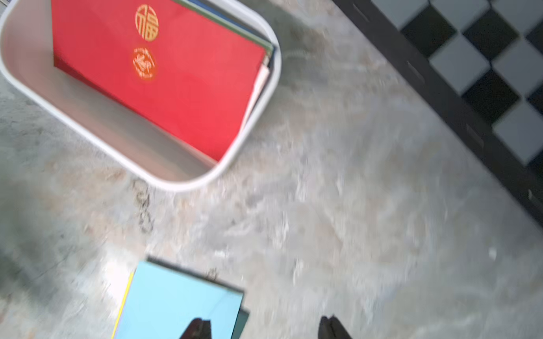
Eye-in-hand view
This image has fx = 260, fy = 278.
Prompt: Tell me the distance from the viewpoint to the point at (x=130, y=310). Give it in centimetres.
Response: About 25.8 centimetres.

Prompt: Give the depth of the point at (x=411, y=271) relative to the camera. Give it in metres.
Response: Approximately 0.275 metres.

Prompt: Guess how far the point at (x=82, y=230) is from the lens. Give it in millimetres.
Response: 266 millimetres or so.

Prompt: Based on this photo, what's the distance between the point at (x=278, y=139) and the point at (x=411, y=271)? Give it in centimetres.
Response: 18.7 centimetres

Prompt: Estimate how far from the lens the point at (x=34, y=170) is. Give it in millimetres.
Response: I'd say 271 millimetres.

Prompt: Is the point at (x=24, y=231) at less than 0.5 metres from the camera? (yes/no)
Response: yes

